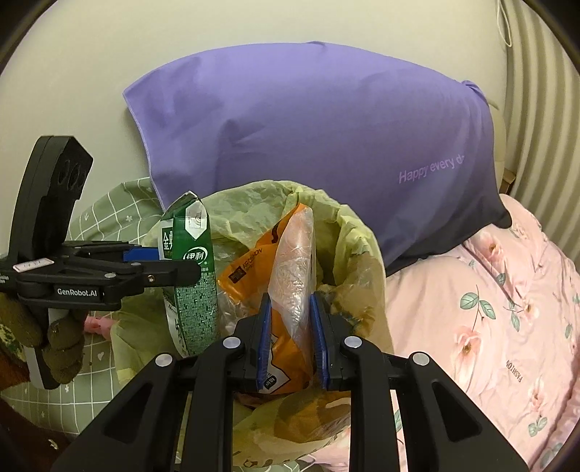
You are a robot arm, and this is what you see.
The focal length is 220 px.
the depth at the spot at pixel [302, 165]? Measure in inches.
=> About 12.3 inches
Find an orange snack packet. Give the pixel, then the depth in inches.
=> [286, 275], 4.4 inches
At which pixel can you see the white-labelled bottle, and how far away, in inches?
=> No white-labelled bottle in this image
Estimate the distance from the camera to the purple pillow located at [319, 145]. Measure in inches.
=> About 12.2 inches
